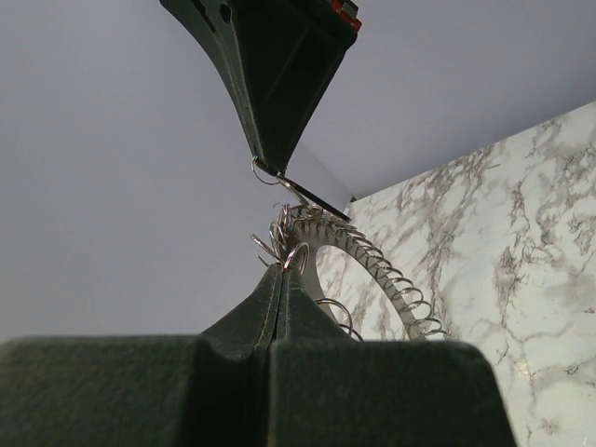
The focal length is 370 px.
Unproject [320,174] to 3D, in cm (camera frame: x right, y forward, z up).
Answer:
(5.8, 104.8, 15.3)

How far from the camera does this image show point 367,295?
2.264 ft

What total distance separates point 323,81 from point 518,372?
378 millimetres

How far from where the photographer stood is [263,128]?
0.605 ft

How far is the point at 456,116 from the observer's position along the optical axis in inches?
30.69

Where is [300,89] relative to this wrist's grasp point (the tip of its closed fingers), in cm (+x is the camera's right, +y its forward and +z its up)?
(0.6, 4.7, 9.3)

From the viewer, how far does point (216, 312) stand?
2.521 ft

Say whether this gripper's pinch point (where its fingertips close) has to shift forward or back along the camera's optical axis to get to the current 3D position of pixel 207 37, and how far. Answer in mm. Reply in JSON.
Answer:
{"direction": "forward", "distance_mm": 53}

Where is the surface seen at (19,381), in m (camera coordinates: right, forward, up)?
(-0.024, 0.031, -0.013)

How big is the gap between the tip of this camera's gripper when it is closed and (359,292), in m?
0.590

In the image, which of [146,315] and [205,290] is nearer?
[146,315]

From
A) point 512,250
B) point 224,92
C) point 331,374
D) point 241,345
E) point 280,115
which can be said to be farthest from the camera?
point 224,92

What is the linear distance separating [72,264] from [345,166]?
2.317 ft

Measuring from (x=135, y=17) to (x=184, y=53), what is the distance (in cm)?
12.2

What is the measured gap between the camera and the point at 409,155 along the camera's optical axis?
91.0 centimetres

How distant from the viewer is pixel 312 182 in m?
1.019

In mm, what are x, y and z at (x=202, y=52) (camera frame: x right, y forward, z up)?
(-240, 888, 430)

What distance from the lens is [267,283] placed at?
119 mm

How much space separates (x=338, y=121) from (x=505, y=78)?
38.1cm

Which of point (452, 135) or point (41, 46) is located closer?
point (41, 46)

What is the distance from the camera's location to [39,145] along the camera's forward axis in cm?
63.8

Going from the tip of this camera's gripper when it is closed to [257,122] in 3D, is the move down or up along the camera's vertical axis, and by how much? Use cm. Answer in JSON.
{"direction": "up", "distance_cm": 7.2}

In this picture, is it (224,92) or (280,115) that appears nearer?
(280,115)

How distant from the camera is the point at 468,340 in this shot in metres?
0.464

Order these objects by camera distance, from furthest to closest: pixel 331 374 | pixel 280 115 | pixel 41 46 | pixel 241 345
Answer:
1. pixel 41 46
2. pixel 280 115
3. pixel 241 345
4. pixel 331 374

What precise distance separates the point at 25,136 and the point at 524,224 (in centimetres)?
82.7

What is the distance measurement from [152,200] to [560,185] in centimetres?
71.4
